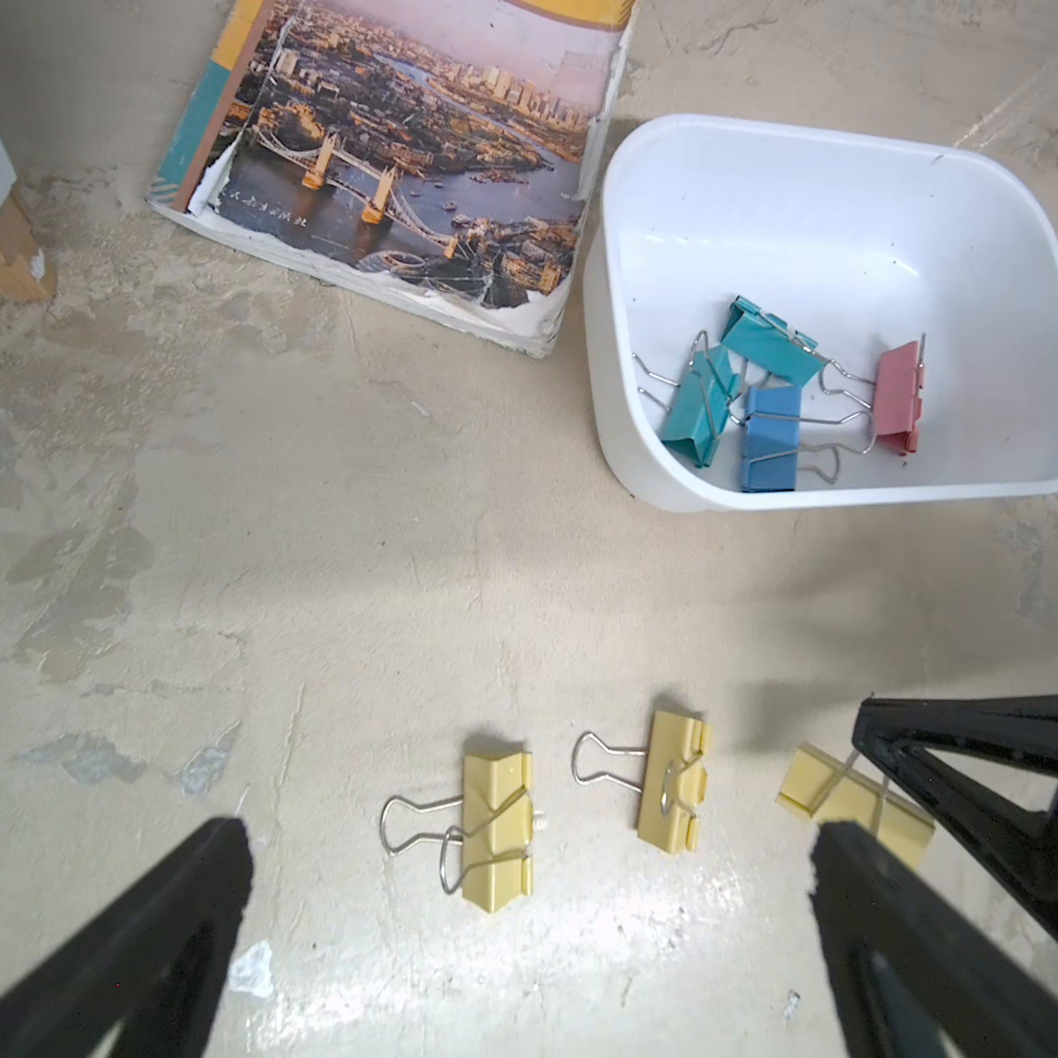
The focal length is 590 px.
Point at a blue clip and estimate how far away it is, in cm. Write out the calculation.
Location: (761, 336)
Edge pixels: (729, 319), (820, 370)
Size in pixels = √((820 − 729)² + (370 − 319)²) = 104 px
Physical size ≈ 5.4 cm
Distance = focal length × physical size ÷ size in pixels = 590 × 5.4 ÷ 104 = 30.6 cm
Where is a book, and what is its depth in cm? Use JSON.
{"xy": [391, 137], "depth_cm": 26.9}
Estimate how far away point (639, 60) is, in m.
0.33
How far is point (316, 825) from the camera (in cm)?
22.7
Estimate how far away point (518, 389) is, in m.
0.28
